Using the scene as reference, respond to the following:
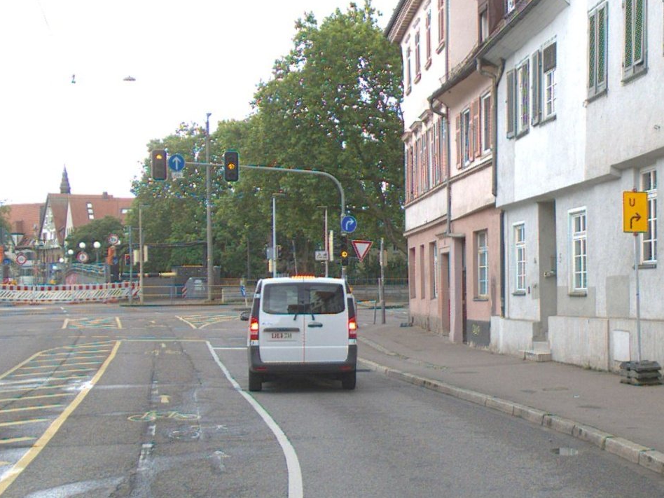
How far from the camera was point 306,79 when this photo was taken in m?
66.0

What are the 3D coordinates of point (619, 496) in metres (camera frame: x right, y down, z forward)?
(2.29, 1.88, 8.77)

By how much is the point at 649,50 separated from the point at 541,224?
763 centimetres

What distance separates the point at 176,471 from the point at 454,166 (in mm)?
24002

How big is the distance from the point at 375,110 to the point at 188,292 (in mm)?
16059

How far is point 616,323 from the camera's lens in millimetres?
20058

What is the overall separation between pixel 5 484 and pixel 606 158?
13.6m

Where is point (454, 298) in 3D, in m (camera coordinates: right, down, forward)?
(3.69, 1.42, 33.72)

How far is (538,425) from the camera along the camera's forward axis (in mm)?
13757

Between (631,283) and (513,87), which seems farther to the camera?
(513,87)

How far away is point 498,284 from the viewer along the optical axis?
95.7 feet

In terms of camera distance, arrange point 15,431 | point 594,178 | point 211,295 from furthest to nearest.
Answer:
1. point 211,295
2. point 594,178
3. point 15,431

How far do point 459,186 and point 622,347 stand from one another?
13.7 m

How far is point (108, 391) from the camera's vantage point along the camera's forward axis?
19.7 meters

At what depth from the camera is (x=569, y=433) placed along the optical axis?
505 inches

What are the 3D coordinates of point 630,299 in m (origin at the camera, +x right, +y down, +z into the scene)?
(5.30, 0.85, 19.71)

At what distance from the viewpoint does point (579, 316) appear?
22638mm

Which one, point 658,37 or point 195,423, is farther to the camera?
point 658,37

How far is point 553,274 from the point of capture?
25.4 meters

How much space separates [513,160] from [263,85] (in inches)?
1609

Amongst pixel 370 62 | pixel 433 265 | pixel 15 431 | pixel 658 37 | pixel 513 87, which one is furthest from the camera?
pixel 370 62

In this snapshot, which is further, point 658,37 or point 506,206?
point 506,206

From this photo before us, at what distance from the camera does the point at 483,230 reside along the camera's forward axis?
30.5 m
